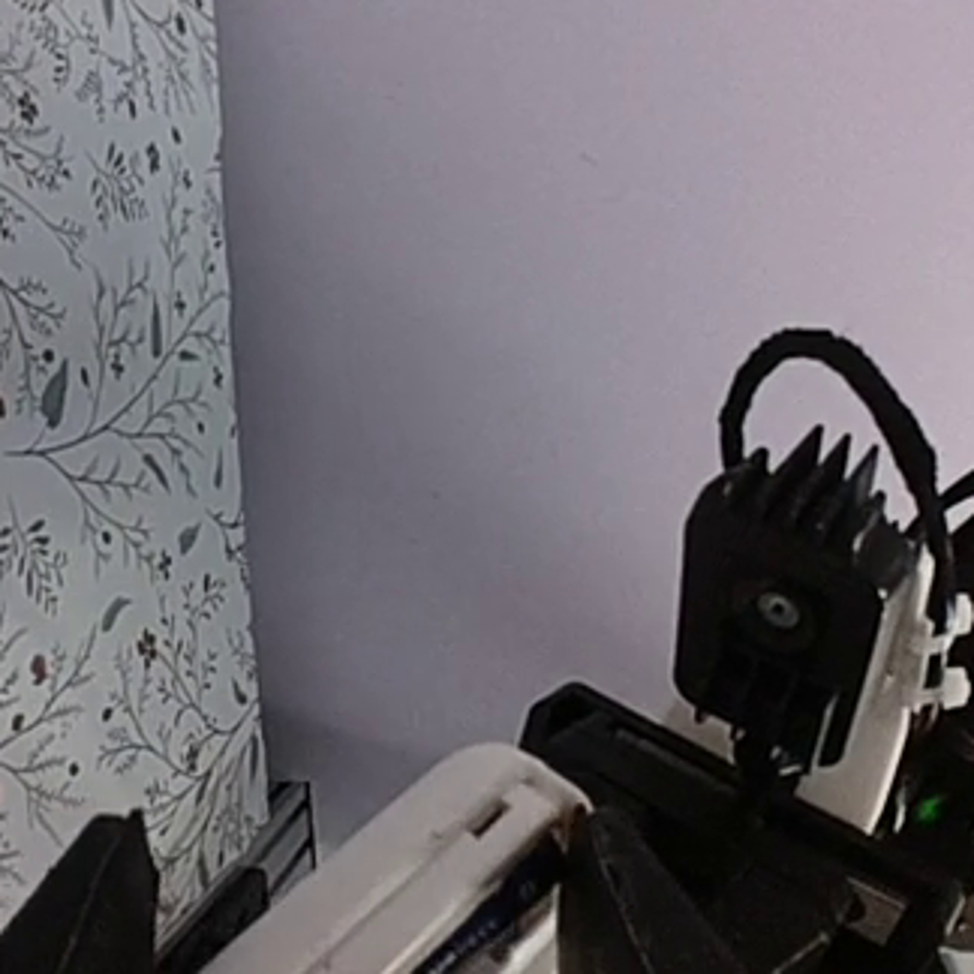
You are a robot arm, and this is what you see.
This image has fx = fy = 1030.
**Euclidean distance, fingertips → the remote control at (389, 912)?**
Something like 0.014 m.

